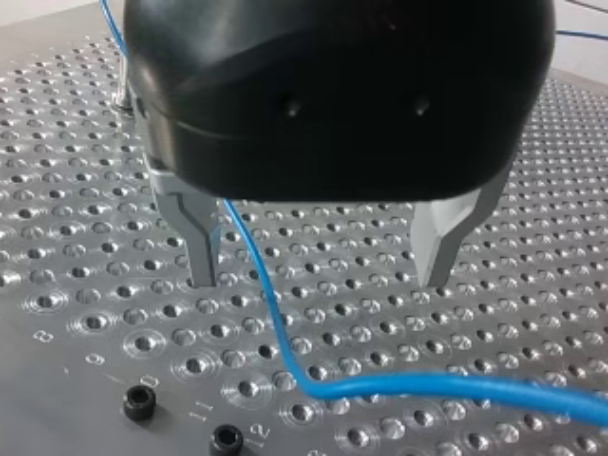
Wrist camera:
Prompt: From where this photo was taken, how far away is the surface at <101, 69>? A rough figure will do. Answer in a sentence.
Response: The depth of the surface at <101, 69> is 391 millimeters.

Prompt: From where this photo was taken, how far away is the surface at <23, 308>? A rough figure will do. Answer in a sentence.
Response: The depth of the surface at <23, 308> is 201 millimeters.

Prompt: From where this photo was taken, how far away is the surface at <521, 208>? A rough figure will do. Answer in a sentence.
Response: The depth of the surface at <521, 208> is 371 millimeters.

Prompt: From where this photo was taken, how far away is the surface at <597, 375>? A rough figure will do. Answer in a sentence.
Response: The depth of the surface at <597, 375> is 251 millimeters.

